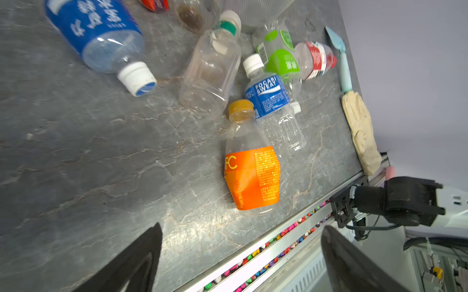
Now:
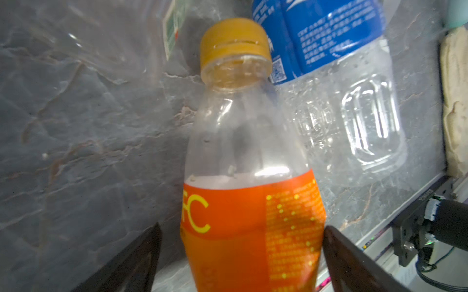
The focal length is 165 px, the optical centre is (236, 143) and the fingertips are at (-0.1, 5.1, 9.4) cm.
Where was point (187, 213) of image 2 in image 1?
[227, 164]
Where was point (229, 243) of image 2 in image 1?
[244, 172]
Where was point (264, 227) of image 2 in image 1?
[255, 166]
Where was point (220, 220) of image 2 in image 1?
[240, 162]
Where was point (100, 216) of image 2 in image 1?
[192, 167]
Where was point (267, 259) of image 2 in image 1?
[258, 178]
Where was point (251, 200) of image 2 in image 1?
[250, 155]
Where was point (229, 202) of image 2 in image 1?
[243, 156]
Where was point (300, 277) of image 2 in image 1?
[271, 184]
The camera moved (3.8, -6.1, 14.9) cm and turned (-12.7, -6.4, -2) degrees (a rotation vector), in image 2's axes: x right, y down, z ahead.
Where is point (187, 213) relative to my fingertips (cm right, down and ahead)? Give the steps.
Match in image 1: (227, 164)
Lens distortion: small
With the camera's turn undone = (227, 164) rotated by (12.7, 6.4, 2) degrees = (245, 127)
Disparity in y = 127 - 213 = -86 px
Pixels from centre = 127 - 143 = -16 px
Depth = (focal length × move down - pixels from centre × move ahead) / disparity = (165 × (-6.1) - (-16) × 14.9) / (-86) = (-1006.5 - (-238.4)) / (-86) = -768.1 / (-86) = 8.9 cm
Right of the camera ≈ -2.7 cm
Down from the camera ≈ 3.6 cm
From the fingertips = (right, down, depth) - fingertips = (-2.7, 3.6, 8.9) - (-0.1, 5.1, 9.4) = (-2.6, -1.5, -0.5) cm
Would the fingertips close on that exact spot? maybe
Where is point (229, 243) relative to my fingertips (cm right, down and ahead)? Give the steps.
Match in image 1: (244, 172)
Lens distortion: small
With the camera's turn undone = (244, 172) rotated by (12.7, 6.4, 2) degrees = (262, 136)
Disparity in y = 136 - 243 = -107 px
Pixels from centre = 136 - 143 = -7 px
Depth = (focal length × move down - pixels from centre × move ahead) / disparity = (165 × (-6.1) - (-7) × 14.9) / (-107) = (-1006.5 - (-104.3)) / (-107) = -902.2 / (-107) = 8.4 cm
Right of the camera ≈ -0.4 cm
Down from the camera ≈ 4.8 cm
From the fingertips = (right, down, depth) - fingertips = (-0.4, 4.8, 8.4) - (-0.1, 5.1, 9.4) = (-0.3, -0.3, -1.0) cm
Would the fingertips close on that exact spot? yes
